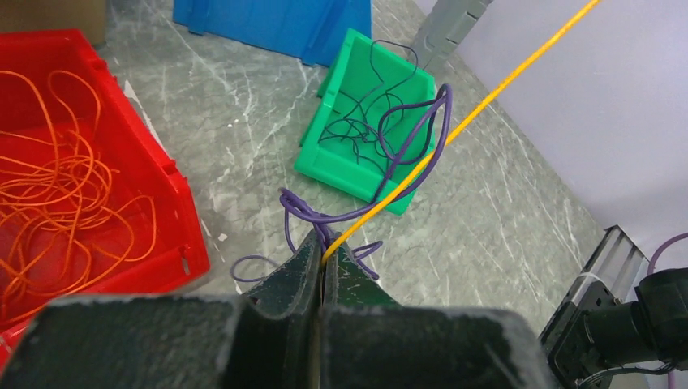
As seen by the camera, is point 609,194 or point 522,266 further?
point 609,194

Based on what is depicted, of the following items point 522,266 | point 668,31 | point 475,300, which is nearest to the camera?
point 475,300

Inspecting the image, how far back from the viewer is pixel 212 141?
1.085 feet

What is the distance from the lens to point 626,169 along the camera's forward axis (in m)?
0.590

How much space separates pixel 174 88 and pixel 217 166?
0.096 m

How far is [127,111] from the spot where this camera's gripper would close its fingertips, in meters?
0.164

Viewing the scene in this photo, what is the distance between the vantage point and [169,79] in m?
0.344

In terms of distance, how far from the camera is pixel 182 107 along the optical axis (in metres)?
0.334

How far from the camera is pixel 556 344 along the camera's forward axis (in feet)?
1.322

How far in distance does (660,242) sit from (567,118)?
260 millimetres

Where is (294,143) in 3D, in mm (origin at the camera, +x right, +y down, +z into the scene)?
(-53, -58, 377)

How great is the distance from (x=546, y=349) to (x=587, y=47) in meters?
0.493

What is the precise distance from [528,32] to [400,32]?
0.234 m

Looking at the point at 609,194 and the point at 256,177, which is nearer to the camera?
the point at 256,177

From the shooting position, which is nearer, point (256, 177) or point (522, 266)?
point (256, 177)

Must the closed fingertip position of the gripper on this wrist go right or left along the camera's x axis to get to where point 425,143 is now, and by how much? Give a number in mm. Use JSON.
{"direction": "right", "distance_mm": 89}

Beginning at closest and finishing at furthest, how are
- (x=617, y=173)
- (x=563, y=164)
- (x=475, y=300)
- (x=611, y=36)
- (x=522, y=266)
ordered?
(x=475, y=300) → (x=522, y=266) → (x=611, y=36) → (x=617, y=173) → (x=563, y=164)

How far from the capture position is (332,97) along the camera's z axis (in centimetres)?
31.8

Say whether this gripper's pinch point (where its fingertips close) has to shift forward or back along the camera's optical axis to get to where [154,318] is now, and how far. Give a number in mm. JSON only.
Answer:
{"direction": "back", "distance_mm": 116}

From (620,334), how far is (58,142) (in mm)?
574

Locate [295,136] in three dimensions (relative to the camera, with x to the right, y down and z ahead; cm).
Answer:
(-5.2, -6.6, 38.3)

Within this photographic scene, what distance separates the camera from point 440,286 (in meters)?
0.370

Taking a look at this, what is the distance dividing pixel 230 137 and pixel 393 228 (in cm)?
19.3

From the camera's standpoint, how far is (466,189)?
0.479 meters

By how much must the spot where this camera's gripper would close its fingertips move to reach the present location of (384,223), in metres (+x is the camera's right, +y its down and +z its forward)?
(0.050, 0.011, 0.228)

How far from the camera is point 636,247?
621 millimetres

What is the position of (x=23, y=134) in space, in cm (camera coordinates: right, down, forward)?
(-23.4, -4.5, 25.4)
